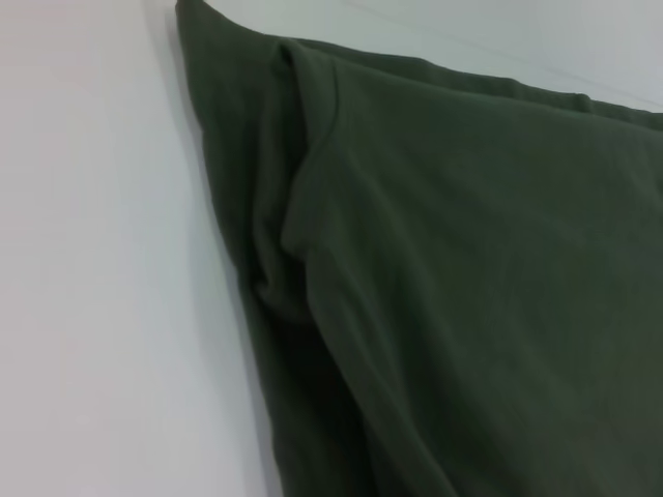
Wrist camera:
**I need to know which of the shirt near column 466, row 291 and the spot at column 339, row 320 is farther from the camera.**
the shirt near column 466, row 291

